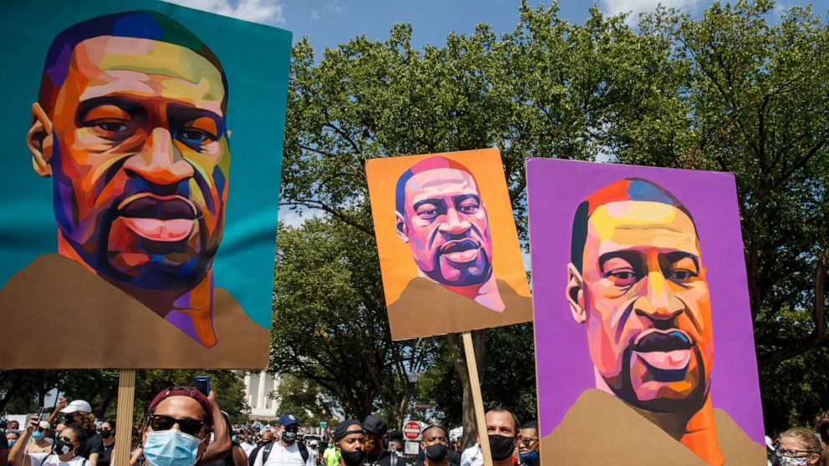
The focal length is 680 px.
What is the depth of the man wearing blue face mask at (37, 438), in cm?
603.1
